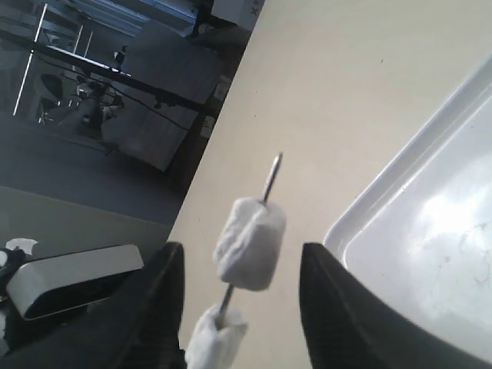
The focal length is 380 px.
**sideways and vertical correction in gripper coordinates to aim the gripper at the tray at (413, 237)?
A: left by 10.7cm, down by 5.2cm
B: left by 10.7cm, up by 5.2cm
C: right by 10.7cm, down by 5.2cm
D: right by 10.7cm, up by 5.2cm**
C

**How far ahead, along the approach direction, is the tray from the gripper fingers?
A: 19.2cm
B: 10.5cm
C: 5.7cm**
B

